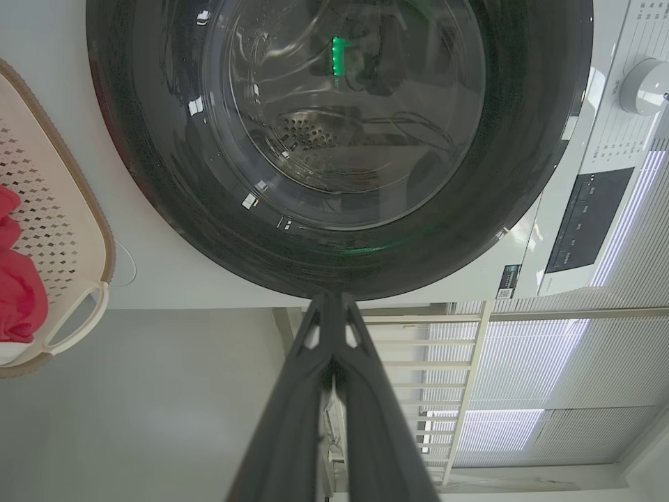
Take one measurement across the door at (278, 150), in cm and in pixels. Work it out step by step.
Actual span ≈ 47.7 cm
Opposite edges: (117, 150), (562, 150)
Span in the image = 562 − 117 = 445 px
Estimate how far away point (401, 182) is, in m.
0.432
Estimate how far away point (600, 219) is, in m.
0.460
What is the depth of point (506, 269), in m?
0.498
